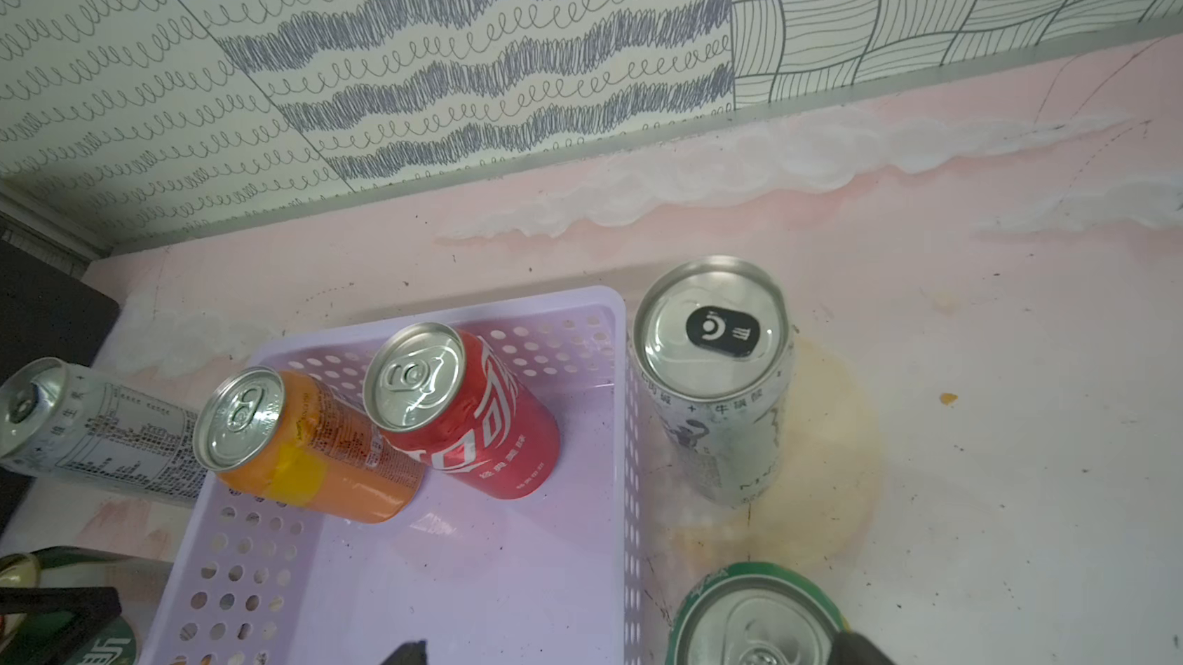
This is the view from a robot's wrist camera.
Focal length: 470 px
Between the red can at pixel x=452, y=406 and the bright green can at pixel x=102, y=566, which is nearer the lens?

The red can.

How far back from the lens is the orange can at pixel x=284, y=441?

Around 0.238 meters.

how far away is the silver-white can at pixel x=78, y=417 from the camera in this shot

Around 0.243 meters.

